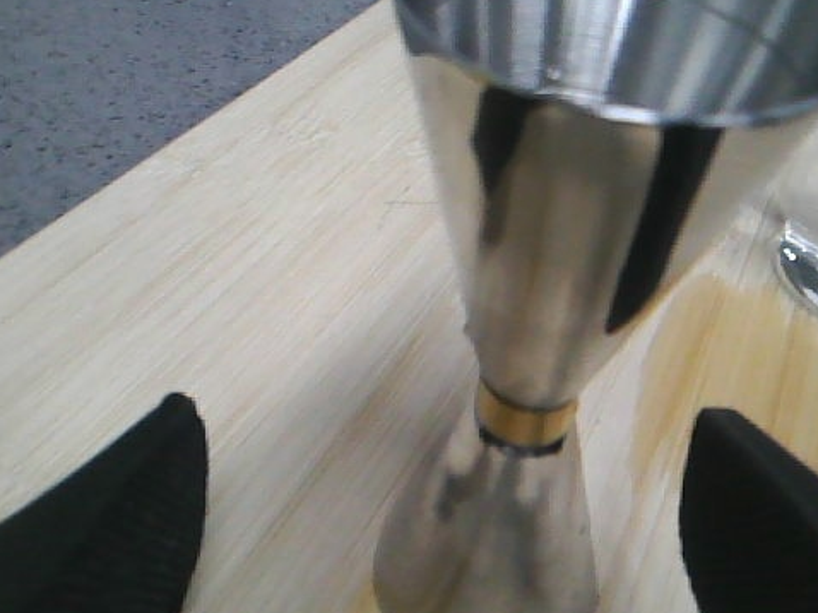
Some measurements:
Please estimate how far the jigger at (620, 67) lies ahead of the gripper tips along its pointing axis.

about 6 mm

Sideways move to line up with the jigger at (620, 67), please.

21 mm to the right

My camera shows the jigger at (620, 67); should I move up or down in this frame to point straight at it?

up

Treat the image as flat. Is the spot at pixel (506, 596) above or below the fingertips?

below

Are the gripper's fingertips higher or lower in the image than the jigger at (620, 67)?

lower

